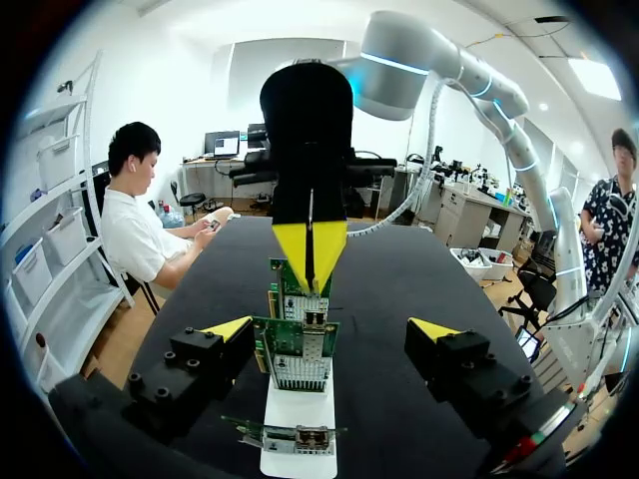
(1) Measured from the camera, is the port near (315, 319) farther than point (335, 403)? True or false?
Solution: False.
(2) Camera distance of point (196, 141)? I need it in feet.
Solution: 8
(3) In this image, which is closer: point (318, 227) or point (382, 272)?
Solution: point (318, 227)
